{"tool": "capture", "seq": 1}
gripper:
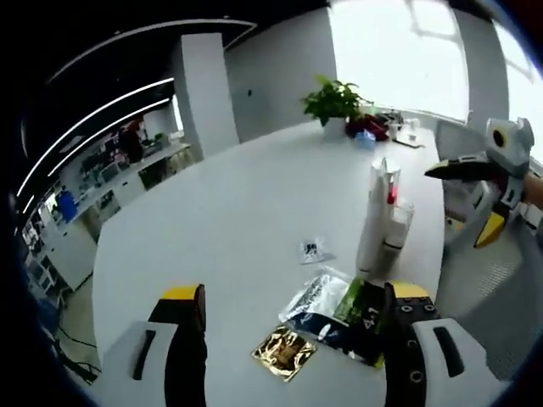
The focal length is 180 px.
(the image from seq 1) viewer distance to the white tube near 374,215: 7 in
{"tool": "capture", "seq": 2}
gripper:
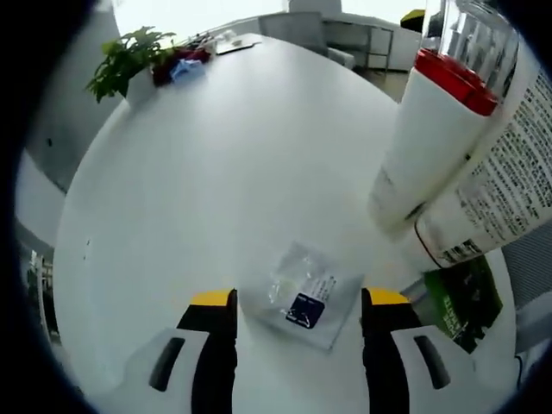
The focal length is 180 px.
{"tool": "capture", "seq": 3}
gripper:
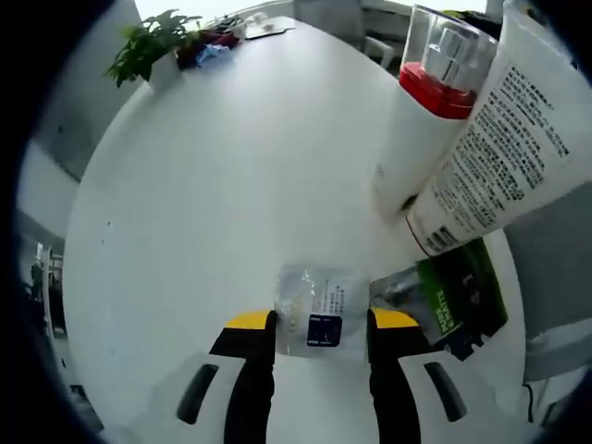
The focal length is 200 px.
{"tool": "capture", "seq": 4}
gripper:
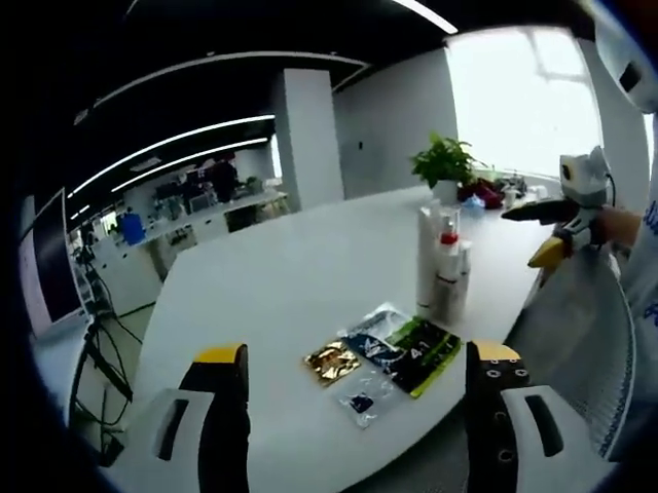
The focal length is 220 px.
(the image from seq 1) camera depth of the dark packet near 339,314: 8 in
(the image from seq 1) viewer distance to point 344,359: 6 in
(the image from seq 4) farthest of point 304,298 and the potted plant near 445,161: The potted plant near 445,161
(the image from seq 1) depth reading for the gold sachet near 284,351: 7 in
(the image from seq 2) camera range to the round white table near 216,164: 7 in
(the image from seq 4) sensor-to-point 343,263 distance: 22 in
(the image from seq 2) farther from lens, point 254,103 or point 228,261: Point 254,103
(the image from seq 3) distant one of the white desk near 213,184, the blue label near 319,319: The white desk
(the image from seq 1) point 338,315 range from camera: 8 in
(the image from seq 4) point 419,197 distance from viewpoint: 50 in
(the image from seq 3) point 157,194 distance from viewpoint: 8 in
